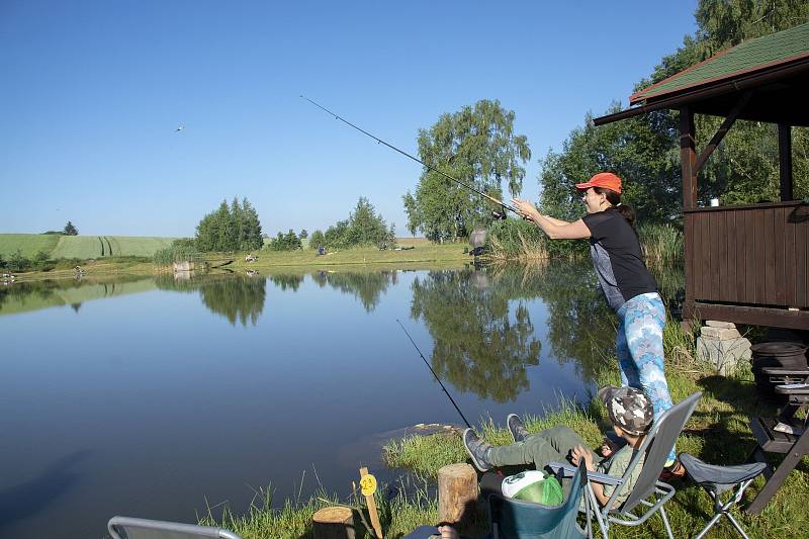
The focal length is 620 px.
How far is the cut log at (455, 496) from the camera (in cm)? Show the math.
Endpoints: (457, 463), (457, 523)
Actual size ≈ 33.1 cm
Size in the image = 523 - 463 = 60 px
Depth = focal length * actual size / size in the image = 620 * 33.1 / 60 = 342.0 cm
